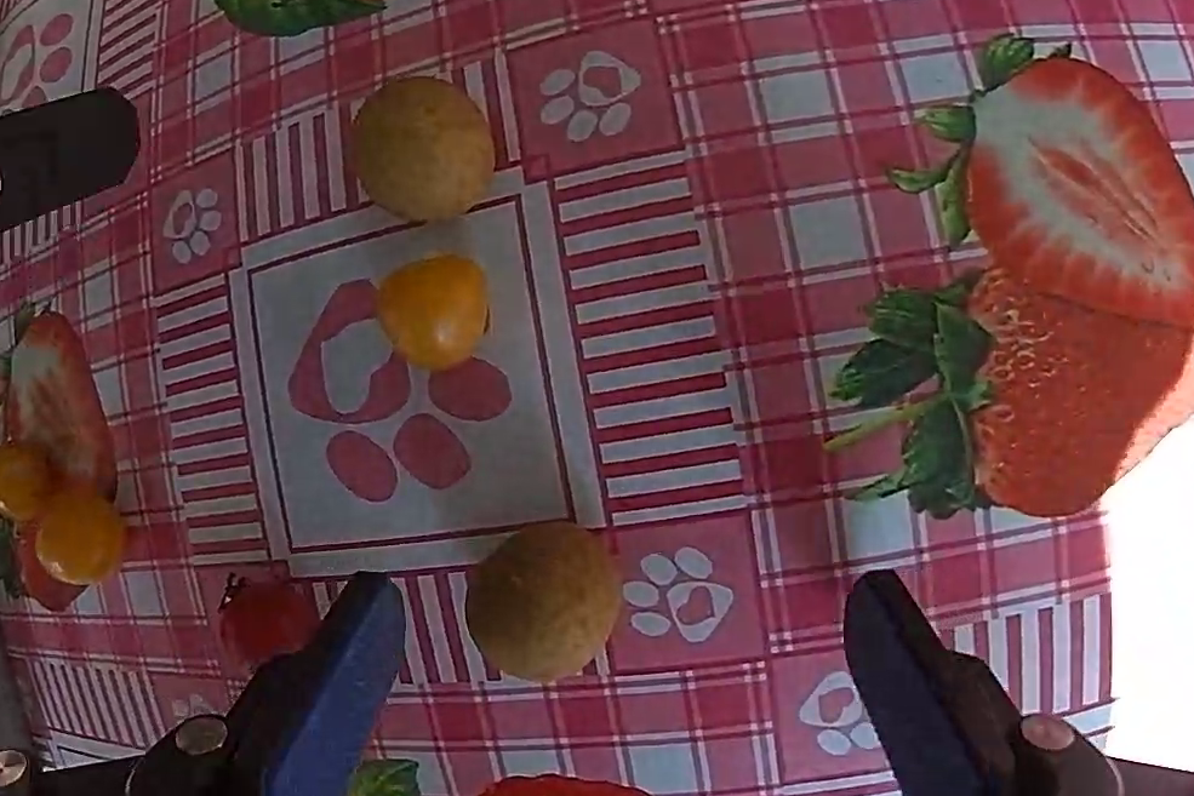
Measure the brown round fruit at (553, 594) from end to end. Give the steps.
True size: about 2.7 cm
Endpoints: (488, 660), (602, 546)
Apparent size = sqrt((602 - 488)^2 + (660 - 546)^2) = 161 px
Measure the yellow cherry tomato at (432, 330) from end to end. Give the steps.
True size: about 2.0 cm
Endpoints: (432, 256), (432, 370)
Apparent size = 370 - 256 = 114 px
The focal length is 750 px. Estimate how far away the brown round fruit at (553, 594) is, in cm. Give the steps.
Depth = focal length * true size / apparent size = 750 * 2.7 / 161 = 12.6 cm
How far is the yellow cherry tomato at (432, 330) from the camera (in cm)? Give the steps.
Depth = focal length * true size / apparent size = 750 * 2.0 / 114 = 13.2 cm
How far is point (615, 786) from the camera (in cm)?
13.6
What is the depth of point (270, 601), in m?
0.136
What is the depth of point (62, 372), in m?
0.163
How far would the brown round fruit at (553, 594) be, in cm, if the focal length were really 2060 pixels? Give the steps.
Depth = focal length * true size / apparent size = 2060 * 2.7 / 161 = 34.5 cm
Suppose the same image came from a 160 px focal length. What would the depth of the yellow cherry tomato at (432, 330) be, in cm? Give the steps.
Depth = focal length * true size / apparent size = 160 * 2.0 / 114 = 2.8 cm
